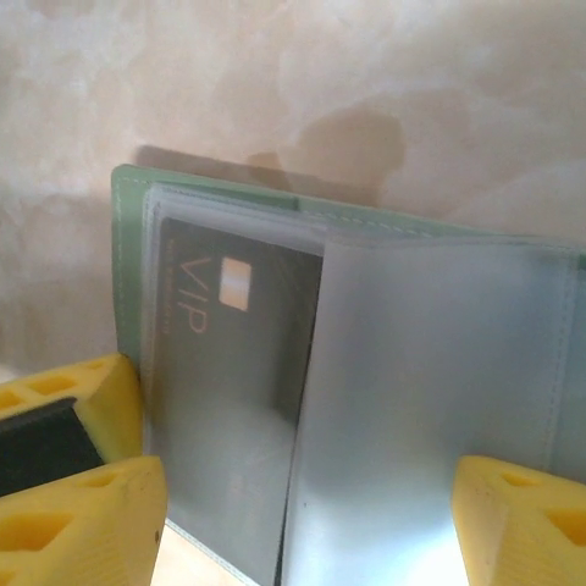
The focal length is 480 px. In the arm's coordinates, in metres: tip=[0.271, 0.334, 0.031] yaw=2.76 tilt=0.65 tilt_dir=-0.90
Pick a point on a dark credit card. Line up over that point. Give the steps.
Dark credit card: at (237, 296)
Spot straight below the gripper: (320, 471)
Error right in the picture ≈ -0.024 m
Error up in the picture ≈ 0.033 m
Picture right, in the arm's axes = (cos(yaw), sin(yaw)) = (cos(2.76), sin(2.76)) = (-0.928, 0.372)
Picture up, in the arm's axes = (-sin(yaw), cos(yaw)) = (-0.372, -0.928)
Move = error right × picture right + error up × picture up = -0.024 × (-0.928, 0.372) + 0.033 × (-0.372, -0.928) = (0.010, -0.040) m
New position = tip + move = (0.271, 0.334) + (0.010, -0.040) = (0.281, 0.294) m
Distance to move = √(0.010² + (-0.040)²) = 0.041 m
Already lined up (within 0.02 m)? 0.041 ≥ 0.02, so no
